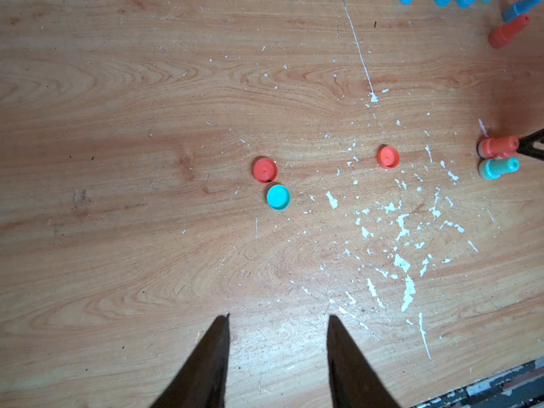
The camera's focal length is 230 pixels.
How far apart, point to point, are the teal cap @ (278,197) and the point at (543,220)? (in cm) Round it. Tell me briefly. About 39 cm apart.
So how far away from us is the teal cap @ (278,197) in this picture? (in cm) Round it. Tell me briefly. It's roughly 25 cm from the lens.
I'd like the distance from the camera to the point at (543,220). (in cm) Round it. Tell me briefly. Around 32 cm.
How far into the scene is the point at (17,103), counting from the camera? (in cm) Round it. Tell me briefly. 22 cm or so.
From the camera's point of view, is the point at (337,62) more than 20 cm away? Yes.
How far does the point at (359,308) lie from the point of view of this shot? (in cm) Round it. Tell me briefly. Around 26 cm.
